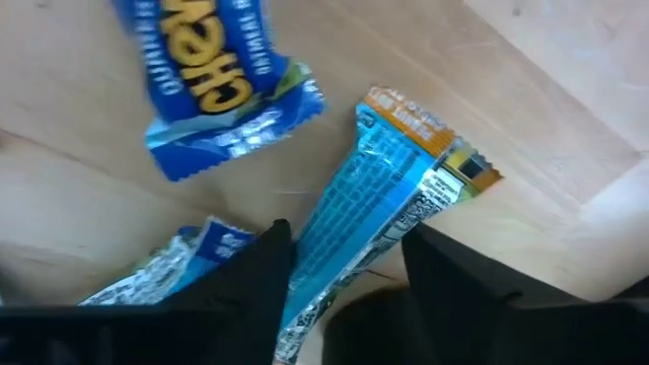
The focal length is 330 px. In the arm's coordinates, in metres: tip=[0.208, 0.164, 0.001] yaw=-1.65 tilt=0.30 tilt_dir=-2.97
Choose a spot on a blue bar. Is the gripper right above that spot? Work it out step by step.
Blue bar: at (380, 204)
Spot straight below the gripper: (356, 238)
Error right in the image ~ 0.003 m
Error up in the image ~ 0.023 m
Image right, in the arm's axes = (cos(yaw), sin(yaw)) = (cos(-1.65), sin(-1.65)) = (-0.079, -0.997)
Image up, in the arm's axes = (-sin(yaw), cos(yaw)) = (0.997, -0.079)
Move = error right * image right + error up * image up = 0.003 * (-0.079, -0.997) + 0.023 * (0.997, -0.079) = (0.023, -0.005) m
Goal = tip + move = (0.208, 0.164) + (0.023, -0.005) = (0.231, 0.159) m
Length of the move = sqrt(0.023**2 + (-0.005)**2) = 0.024 m
Lined up (within 0.02 m)? 0.024 >= 0.02, so no
